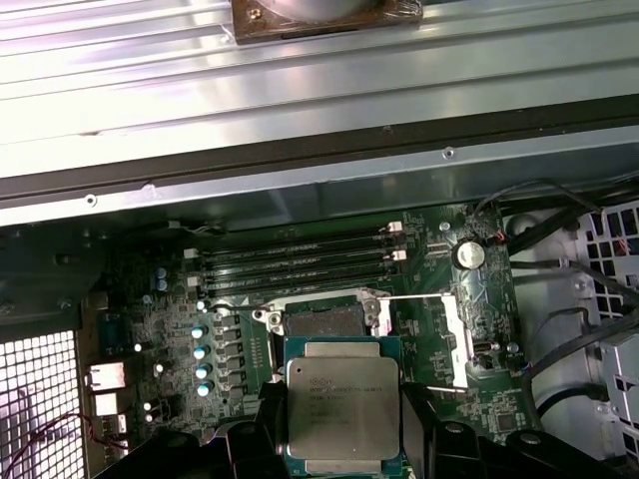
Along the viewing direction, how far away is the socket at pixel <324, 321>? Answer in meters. 0.288 meters.
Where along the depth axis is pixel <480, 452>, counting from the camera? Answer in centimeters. 9.7 centimeters.
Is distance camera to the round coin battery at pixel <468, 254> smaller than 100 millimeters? No.
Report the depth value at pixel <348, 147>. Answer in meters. 0.149 meters.
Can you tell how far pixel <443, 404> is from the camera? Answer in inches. 11.2 inches.
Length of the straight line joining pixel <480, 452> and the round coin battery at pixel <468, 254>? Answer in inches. 8.2 inches.
